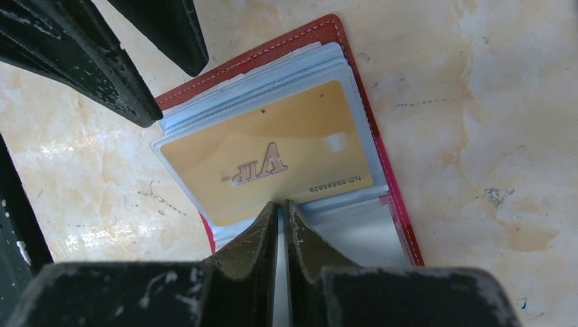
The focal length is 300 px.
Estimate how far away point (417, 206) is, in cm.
14.1
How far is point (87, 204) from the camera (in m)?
0.180
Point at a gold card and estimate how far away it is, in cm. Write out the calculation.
Pixel: (279, 153)
Edges: (189, 188), (355, 131)
Size in pixels = sqrt((355 - 189)^2 + (188 - 131)^2) = 176 px
Real size: about 8.4 cm
Depth = focal length * real size / size in pixels = 300 * 8.4 / 176 = 14.3 cm
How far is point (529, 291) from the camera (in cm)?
14.0
